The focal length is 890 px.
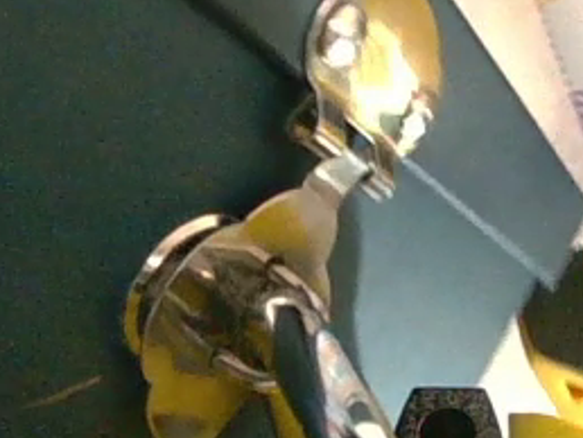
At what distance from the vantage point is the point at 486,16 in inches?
23.31

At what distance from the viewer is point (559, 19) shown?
763 mm

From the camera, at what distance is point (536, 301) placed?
0.145m

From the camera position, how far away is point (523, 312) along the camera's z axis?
14.3 centimetres

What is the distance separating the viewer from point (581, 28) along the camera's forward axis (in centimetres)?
74.9

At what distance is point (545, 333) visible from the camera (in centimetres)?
14.3

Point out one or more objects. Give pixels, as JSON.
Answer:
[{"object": "padlock", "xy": [206, 299]}, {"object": "metal hasp", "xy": [373, 57]}]

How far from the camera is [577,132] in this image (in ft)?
2.172

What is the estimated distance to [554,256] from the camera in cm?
14.6
